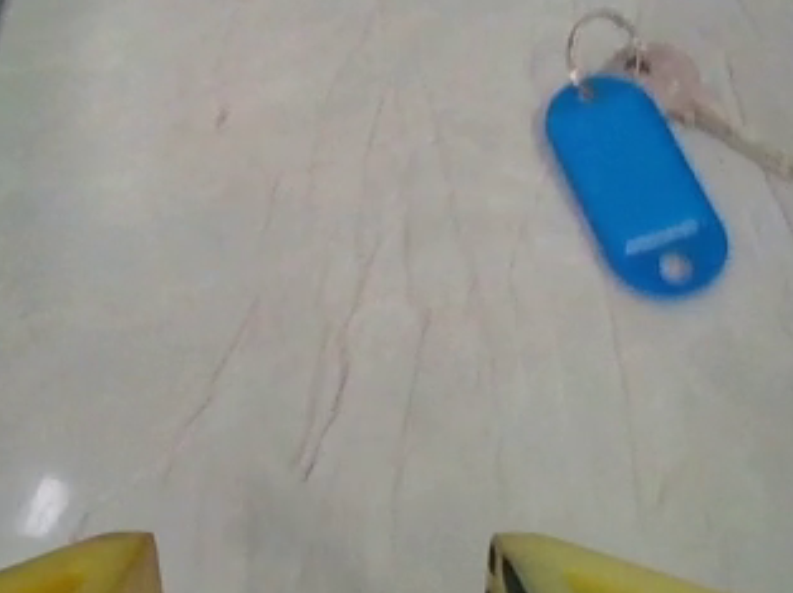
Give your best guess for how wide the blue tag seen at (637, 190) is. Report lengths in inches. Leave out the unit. 0.8
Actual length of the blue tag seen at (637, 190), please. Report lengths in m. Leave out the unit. 0.045
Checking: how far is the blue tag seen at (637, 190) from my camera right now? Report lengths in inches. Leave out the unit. 7.1
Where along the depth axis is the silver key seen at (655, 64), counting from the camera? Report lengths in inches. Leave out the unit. 7.9
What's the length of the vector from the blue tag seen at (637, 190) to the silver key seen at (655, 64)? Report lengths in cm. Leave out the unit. 3.5
